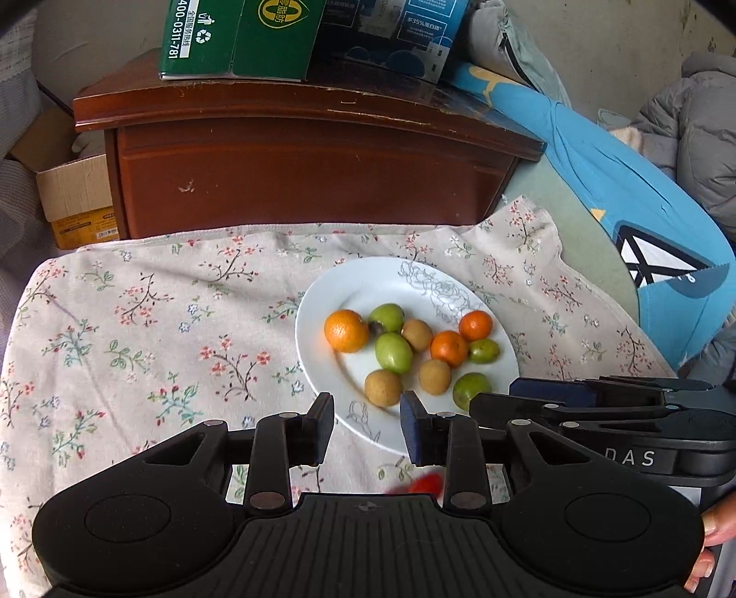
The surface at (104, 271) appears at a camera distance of 250 millimetres.
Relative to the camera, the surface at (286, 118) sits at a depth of 242 millimetres.
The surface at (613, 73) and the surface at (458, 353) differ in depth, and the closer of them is the surface at (458, 353).
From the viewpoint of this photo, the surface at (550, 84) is 371 millimetres away.
